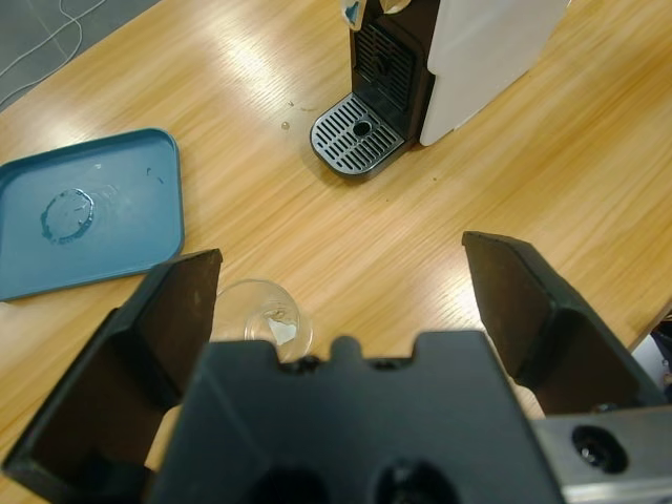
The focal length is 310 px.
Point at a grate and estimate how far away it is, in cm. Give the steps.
Position in the image: (351, 137)
Opposite edges: (329, 164), (375, 114)
Apparent size = √((375 − 329)² + (164 − 114)²) = 68 px
Actual size ≈ 7.4 cm
Distance = focal length × actual size / apparent size = 310 × 7.4 / 68 = 33.7 cm
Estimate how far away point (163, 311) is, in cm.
8.2
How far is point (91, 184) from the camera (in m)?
0.353
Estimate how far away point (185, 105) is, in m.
0.374
